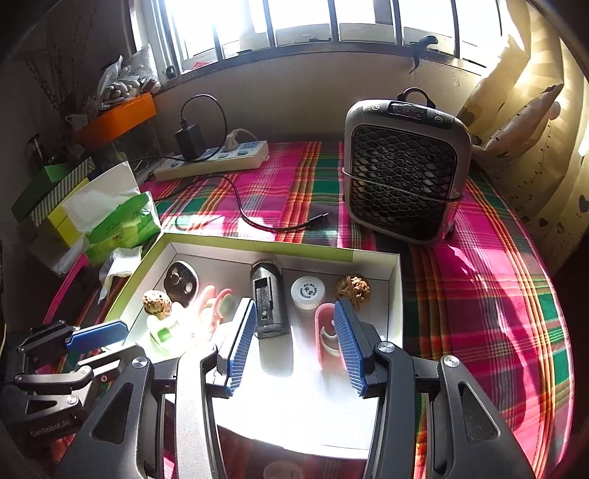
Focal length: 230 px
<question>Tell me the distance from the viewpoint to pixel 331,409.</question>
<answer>12.3 centimeters</answer>
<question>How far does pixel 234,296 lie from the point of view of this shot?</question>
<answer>19.8 centimeters</answer>
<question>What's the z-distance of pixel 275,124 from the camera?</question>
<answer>47.1 centimeters</answer>
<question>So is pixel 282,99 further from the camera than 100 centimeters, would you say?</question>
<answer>no</answer>
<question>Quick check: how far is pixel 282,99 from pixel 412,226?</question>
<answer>41.3 centimeters</answer>
